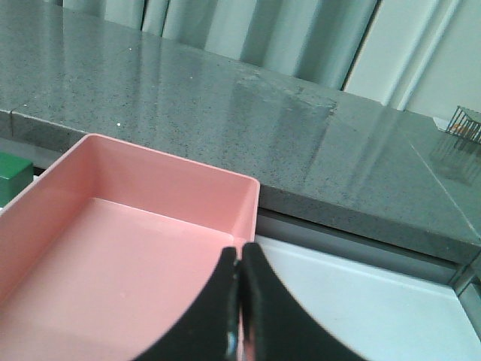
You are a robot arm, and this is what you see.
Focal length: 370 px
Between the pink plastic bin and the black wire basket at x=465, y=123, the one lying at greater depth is the black wire basket.
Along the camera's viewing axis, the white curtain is 1.056 m out.
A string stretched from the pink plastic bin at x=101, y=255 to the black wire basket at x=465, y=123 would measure 0.963 m.
